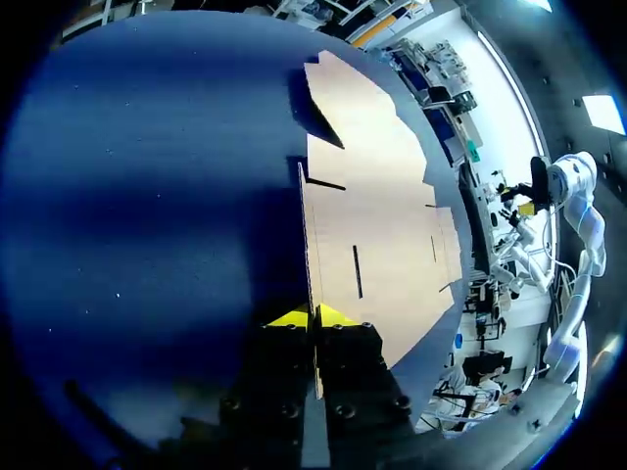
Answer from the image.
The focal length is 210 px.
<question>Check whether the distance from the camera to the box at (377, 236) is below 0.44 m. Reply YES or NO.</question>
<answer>YES</answer>
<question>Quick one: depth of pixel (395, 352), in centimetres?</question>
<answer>18</answer>
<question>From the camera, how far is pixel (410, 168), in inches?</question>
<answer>11</answer>
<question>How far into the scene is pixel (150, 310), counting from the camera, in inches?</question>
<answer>3</answer>
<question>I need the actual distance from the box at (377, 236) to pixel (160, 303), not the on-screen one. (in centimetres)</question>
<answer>17</answer>
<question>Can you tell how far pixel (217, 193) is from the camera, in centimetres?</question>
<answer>11</answer>
